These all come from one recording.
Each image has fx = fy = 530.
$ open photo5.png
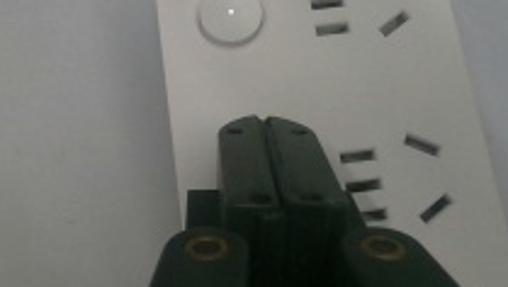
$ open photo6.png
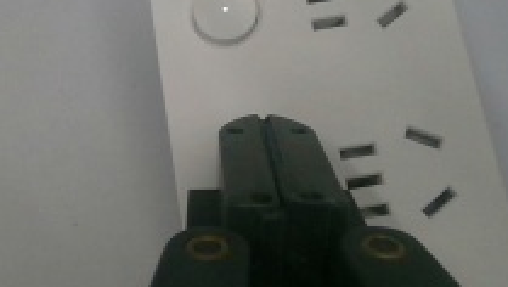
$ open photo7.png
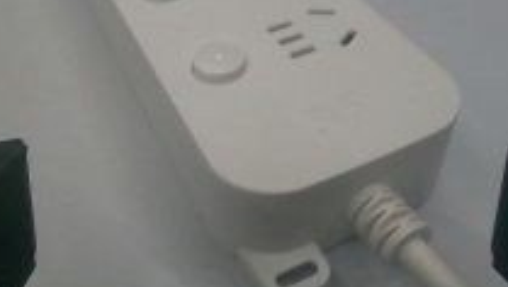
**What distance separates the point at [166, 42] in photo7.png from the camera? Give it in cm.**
14.8 centimetres

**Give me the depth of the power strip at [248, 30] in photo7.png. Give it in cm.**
15.1 centimetres

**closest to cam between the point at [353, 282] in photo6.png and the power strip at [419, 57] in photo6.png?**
the point at [353, 282] in photo6.png

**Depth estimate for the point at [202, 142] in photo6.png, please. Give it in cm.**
11.2 centimetres

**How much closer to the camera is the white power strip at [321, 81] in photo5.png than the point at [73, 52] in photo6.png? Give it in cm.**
2.9 centimetres

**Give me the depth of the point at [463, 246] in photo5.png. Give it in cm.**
11.3 centimetres

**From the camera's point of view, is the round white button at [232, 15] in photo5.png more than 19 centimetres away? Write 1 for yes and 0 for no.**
0

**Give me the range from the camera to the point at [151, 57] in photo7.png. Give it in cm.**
14.4 centimetres

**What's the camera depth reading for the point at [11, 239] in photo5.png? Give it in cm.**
13.5 centimetres

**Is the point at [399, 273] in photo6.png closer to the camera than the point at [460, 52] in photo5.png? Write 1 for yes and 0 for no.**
1

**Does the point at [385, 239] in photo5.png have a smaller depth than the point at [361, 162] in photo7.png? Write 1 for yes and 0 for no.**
1

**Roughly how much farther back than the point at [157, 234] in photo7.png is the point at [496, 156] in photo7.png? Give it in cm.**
2.2 centimetres

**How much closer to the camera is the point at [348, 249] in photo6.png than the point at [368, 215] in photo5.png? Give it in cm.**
4.4 centimetres

